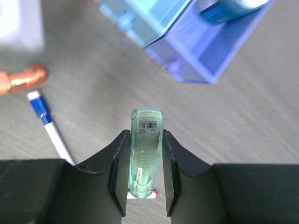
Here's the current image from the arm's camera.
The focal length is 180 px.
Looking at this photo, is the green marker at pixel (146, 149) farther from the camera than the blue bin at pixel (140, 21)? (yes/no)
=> No.
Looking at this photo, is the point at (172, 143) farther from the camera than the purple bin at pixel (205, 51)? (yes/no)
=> No.
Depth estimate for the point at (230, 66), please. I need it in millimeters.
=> 295mm.
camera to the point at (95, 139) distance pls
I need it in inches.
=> 9.9in.
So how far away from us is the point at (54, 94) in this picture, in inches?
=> 9.0in.
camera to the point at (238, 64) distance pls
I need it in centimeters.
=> 29.9cm.
